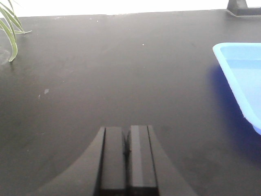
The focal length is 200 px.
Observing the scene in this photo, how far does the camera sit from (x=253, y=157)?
24.5 cm

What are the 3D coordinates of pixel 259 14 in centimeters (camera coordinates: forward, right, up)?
(66.4, 43.9, 24.9)

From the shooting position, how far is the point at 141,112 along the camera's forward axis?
0.320 metres

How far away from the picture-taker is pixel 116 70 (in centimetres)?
42.9

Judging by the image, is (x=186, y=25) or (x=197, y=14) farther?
(x=197, y=14)

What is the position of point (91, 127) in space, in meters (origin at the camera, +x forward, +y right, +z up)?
(0.300, -0.051, -0.056)

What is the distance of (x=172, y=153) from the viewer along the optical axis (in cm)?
25.6

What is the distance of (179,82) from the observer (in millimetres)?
380

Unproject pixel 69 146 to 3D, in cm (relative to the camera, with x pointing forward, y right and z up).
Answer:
(27.4, -7.6, -7.7)

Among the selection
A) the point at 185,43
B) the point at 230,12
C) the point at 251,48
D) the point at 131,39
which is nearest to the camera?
the point at 251,48

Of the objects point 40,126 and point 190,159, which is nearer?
point 190,159

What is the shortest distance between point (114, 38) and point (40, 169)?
41.2cm

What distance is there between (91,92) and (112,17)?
1.452 feet

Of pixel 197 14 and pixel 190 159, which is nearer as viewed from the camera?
pixel 190 159

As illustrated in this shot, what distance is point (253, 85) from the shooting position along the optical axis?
0.360 meters

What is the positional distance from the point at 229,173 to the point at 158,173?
19.9cm

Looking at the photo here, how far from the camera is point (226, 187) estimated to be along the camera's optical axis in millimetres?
219

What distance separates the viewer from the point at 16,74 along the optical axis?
437mm

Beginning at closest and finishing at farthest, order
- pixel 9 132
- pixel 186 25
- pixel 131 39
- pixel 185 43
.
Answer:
pixel 9 132 → pixel 185 43 → pixel 131 39 → pixel 186 25

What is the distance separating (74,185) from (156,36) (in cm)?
54.4

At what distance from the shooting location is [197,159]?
248 mm

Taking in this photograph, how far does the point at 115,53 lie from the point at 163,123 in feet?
0.843

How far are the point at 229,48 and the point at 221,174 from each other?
28.6 centimetres
